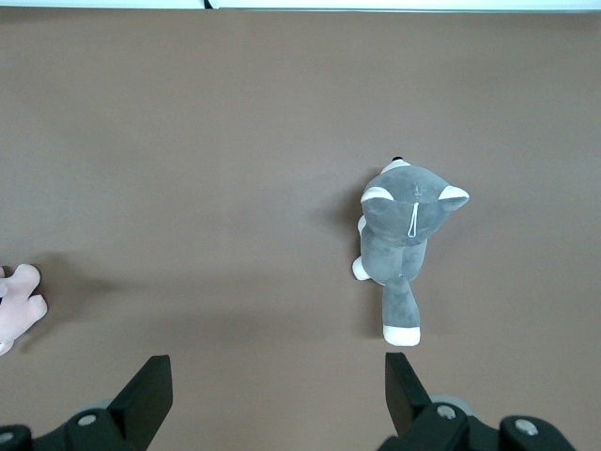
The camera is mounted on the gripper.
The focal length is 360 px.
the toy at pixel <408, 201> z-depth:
467 millimeters
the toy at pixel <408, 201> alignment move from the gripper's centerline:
right by 149 millimeters, up by 57 millimeters
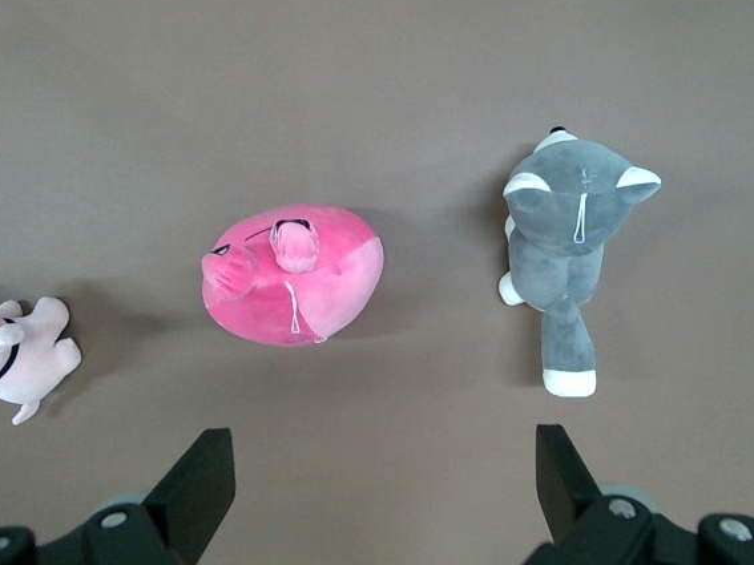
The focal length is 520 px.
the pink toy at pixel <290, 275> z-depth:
464 millimeters
